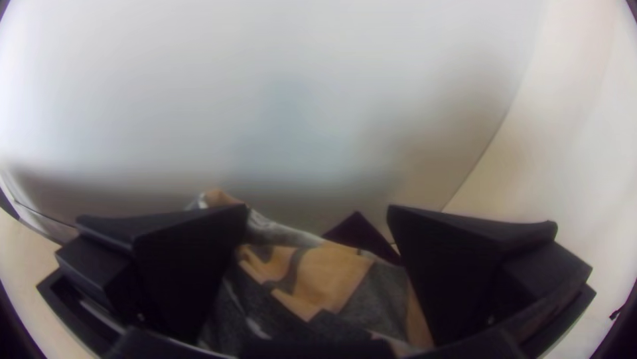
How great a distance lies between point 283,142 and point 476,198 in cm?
53.8

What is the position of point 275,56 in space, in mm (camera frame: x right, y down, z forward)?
(-49, -107, 238)

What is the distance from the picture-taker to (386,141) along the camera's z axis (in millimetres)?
349

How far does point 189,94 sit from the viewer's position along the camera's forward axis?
24.4 cm

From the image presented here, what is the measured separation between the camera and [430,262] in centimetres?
6.9

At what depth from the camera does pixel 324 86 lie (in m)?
0.273

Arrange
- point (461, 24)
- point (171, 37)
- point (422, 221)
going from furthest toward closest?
point (461, 24)
point (171, 37)
point (422, 221)

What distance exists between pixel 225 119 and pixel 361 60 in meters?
0.186

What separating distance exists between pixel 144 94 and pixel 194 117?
8.1 centimetres

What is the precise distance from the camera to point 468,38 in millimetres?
250

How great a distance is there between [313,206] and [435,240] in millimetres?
362

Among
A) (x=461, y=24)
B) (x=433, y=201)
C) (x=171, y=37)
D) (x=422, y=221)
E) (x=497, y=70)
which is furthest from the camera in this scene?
(x=433, y=201)

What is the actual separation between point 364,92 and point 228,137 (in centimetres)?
19.2

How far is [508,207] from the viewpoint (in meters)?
0.495

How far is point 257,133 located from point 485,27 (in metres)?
0.379

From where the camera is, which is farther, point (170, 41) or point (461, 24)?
point (461, 24)

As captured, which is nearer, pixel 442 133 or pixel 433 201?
pixel 442 133

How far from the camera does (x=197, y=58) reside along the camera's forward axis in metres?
0.218

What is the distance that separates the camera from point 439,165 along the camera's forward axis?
0.420m

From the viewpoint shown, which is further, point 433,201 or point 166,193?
point 433,201

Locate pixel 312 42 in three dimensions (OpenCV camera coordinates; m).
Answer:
(-0.007, -0.123, 0.234)

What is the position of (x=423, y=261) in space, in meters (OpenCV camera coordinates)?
(0.040, 0.042, 0.074)

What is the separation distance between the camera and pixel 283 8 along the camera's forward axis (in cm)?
20.3
